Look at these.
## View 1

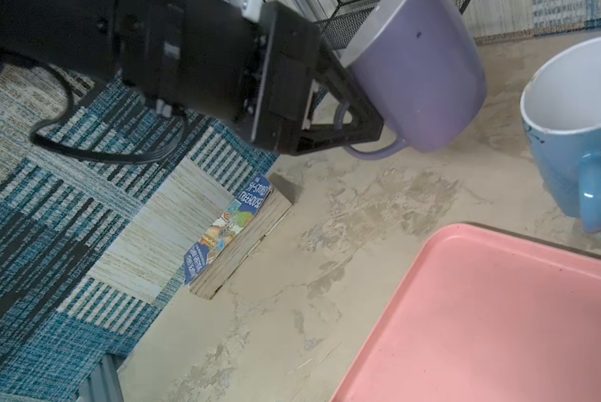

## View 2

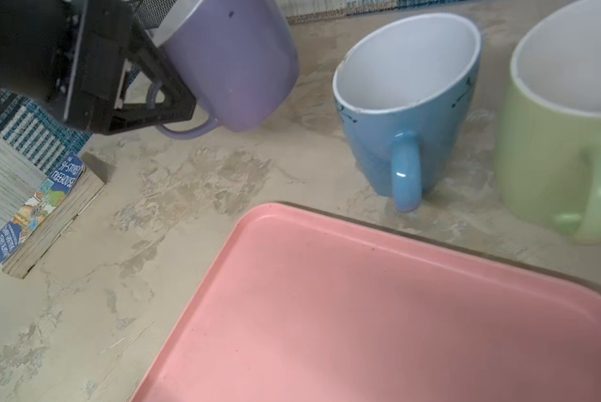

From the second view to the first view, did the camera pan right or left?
left
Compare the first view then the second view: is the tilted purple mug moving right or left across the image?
left
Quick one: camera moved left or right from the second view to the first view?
left
